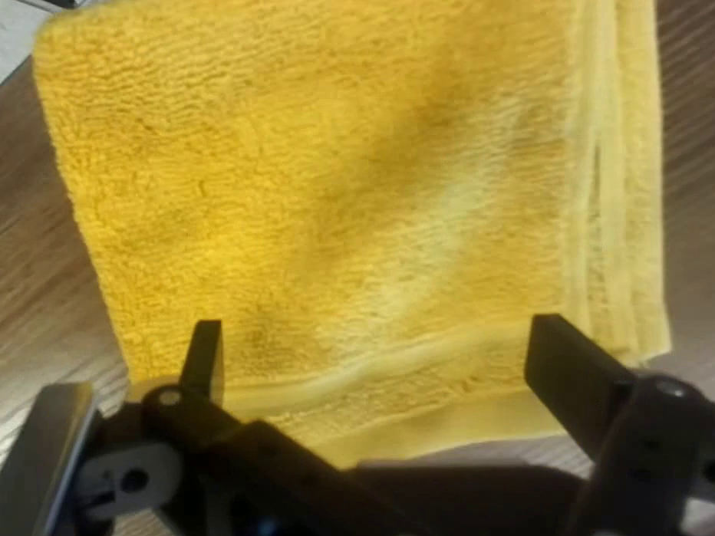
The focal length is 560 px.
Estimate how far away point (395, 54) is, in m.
0.163
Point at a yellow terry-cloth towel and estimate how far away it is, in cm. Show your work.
Pixel: (362, 167)
Edge pixels: (81, 232), (660, 232)
Size in the image = 660 - 81 = 579 px
True size ≈ 18.1 cm
Depth = focal length × true size / size in the image = 560 × 18.1 / 579 = 17.5 cm
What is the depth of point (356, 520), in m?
0.074
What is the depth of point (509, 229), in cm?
17.2
